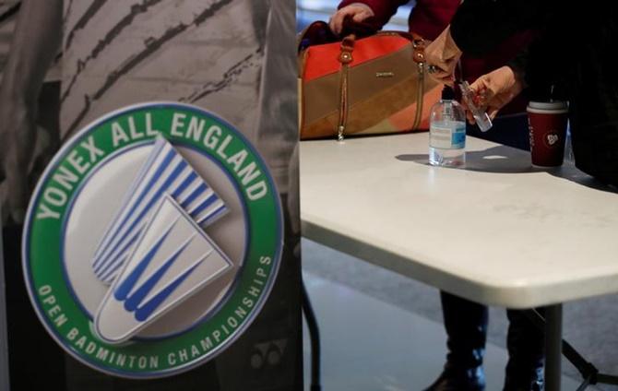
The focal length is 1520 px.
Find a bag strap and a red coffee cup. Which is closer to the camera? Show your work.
Bag strap: at (344, 82), depth ≈ 356.2 cm
Red coffee cup: at (547, 132), depth ≈ 316.9 cm
Depths: 316.9 < 356.2
Closer to the camera: red coffee cup
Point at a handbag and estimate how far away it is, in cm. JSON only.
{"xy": [362, 82], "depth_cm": 358.9}
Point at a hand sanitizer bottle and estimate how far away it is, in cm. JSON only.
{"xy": [447, 132], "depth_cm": 325.6}
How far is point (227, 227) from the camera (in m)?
2.074
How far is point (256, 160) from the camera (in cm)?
206.9
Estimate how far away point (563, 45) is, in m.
2.993
